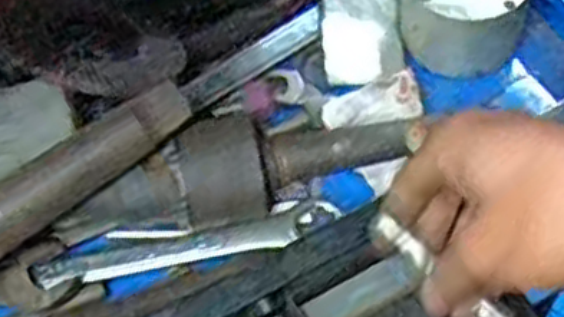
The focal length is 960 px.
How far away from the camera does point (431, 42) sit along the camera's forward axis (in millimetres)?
564

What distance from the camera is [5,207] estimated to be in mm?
458

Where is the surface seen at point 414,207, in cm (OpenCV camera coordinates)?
(5.9, 2.2, 42.5)

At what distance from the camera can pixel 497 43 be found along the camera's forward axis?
54.9 centimetres

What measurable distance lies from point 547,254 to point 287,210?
19.5 cm

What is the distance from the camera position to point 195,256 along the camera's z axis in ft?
1.645

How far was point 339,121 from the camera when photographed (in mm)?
542

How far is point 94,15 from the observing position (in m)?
0.539

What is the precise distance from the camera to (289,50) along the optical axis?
57.0 centimetres

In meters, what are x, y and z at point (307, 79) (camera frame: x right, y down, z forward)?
(0.016, -0.046, 0.569)

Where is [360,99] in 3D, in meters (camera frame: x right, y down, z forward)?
(0.045, -0.034, 0.550)

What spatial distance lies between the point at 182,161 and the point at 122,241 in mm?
59

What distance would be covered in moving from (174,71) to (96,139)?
0.300 ft

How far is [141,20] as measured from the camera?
1.802 feet

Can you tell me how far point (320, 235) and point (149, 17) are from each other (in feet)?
0.578

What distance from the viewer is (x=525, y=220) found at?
35.2cm
